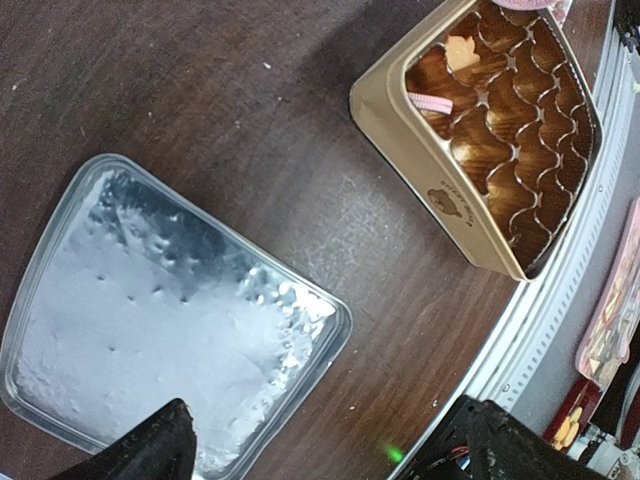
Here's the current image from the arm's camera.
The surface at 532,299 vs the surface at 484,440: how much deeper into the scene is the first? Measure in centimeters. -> Approximately 22.9 centimeters.
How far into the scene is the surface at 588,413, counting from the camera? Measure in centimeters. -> Approximately 45.7 centimeters.
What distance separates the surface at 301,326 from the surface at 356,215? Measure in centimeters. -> Approximately 7.9 centimeters.
